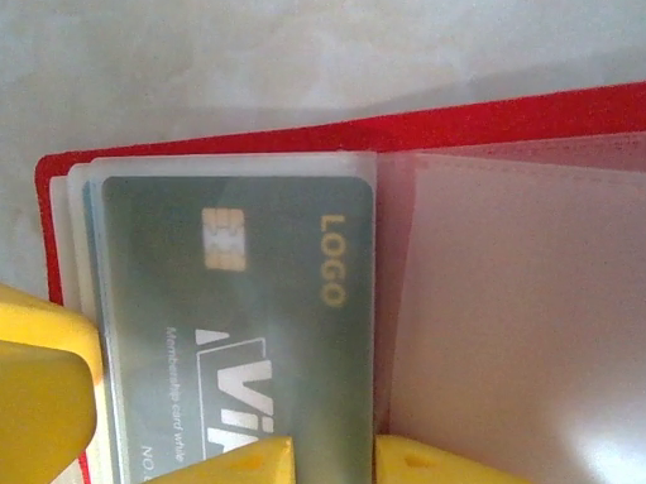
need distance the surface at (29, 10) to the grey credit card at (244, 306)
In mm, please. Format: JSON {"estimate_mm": 93}
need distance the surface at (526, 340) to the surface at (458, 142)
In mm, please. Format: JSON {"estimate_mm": 34}
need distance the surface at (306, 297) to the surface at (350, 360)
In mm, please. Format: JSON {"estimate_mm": 13}
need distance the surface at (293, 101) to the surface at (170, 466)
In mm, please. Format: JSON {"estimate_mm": 77}
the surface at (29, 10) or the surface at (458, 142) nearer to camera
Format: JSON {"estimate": "surface at (458, 142)"}
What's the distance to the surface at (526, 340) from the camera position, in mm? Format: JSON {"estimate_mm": 80}
